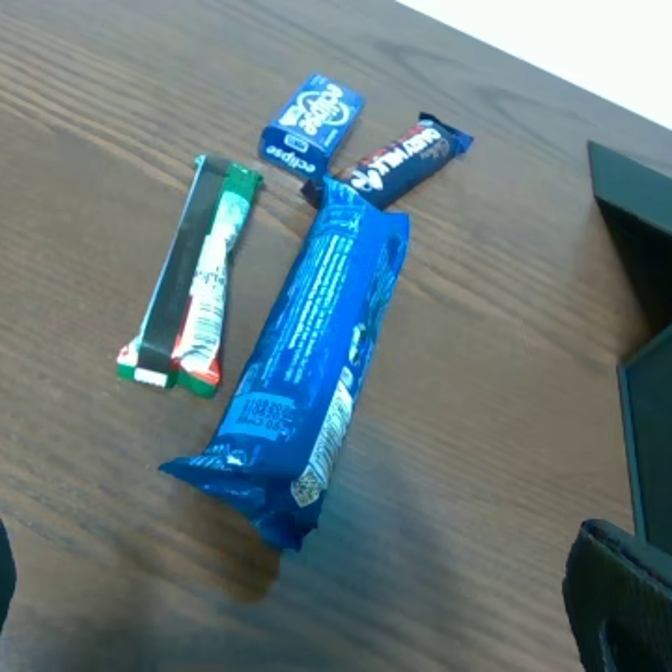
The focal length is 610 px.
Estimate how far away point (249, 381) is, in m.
0.209
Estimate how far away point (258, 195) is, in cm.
32.2
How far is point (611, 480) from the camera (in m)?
0.280
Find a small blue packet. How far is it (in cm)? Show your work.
Pixel: (307, 131)
Edge pixels: (283, 110), (340, 142)
Size in pixels = √((340 - 283)² + (142 - 110)²) = 65 px
Physical size ≈ 3.7 cm
Distance = focal length × physical size / size in pixels = 610 × 3.7 / 65 = 34.7 cm
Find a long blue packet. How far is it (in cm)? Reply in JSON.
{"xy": [262, 467], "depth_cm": 18.8}
